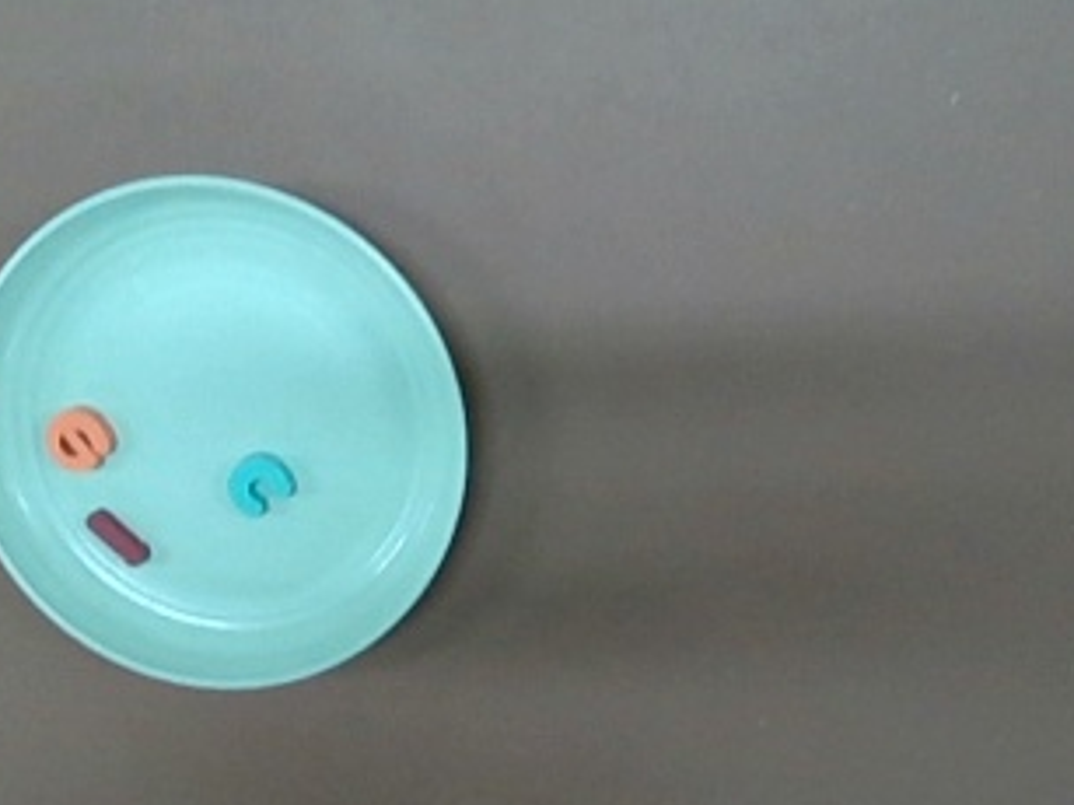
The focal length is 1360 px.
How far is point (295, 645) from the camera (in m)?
0.535
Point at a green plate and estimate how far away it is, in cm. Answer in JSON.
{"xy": [253, 355], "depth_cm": 51.9}
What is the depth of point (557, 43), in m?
0.482
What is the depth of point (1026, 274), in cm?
48.3
